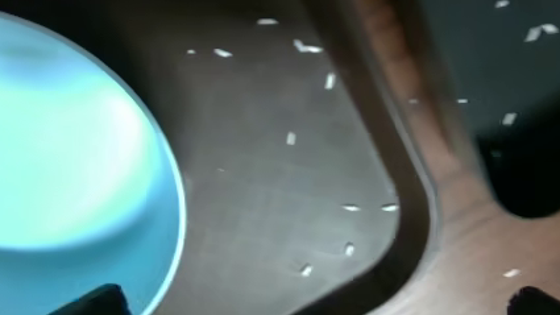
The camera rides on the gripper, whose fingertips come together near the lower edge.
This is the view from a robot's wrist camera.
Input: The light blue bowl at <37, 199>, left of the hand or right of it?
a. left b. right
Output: a. left
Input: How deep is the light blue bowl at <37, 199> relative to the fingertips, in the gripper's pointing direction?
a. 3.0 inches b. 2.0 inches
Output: a. 3.0 inches
